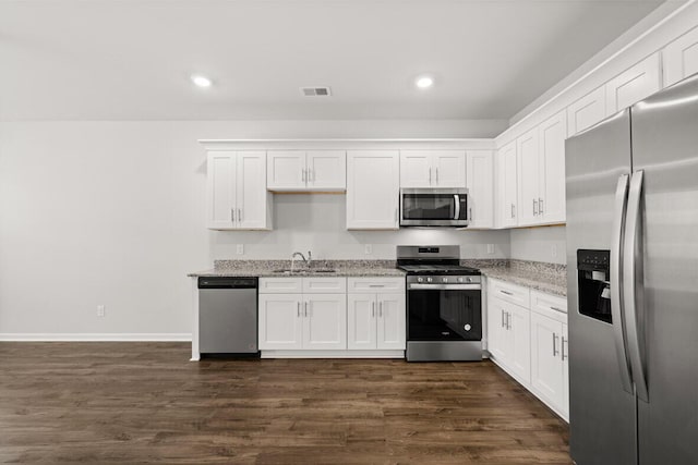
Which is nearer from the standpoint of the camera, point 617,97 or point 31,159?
point 617,97

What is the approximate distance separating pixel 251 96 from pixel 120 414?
3106 mm

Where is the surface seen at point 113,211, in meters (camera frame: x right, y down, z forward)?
(-2.97, -0.26, 4.46)

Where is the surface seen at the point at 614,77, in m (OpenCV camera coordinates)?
(1.62, -0.95, 2.15)

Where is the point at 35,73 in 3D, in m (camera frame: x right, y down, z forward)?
(-3.00, -1.52, 3.38)

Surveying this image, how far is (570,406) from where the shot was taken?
1868 mm

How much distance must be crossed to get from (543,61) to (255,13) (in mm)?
2411

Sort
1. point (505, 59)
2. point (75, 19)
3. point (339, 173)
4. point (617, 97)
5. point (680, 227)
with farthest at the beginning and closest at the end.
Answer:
point (339, 173)
point (505, 59)
point (75, 19)
point (617, 97)
point (680, 227)

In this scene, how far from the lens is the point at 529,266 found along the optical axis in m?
3.92

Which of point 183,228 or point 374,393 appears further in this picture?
point 183,228

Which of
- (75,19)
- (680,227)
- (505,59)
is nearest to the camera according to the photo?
(680,227)

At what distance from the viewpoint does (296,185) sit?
405 cm

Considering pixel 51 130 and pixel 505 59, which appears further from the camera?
pixel 51 130

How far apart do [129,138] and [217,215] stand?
1.65 meters

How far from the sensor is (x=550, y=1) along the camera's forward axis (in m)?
2.30

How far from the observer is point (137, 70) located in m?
3.27

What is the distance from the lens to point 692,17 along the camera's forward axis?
5.31ft

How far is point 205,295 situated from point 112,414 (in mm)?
1337

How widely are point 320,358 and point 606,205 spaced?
3.02 m

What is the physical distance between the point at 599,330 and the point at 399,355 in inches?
93.7

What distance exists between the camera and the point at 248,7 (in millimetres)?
2412

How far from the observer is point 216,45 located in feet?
9.32

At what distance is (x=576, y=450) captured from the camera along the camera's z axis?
1.83 metres
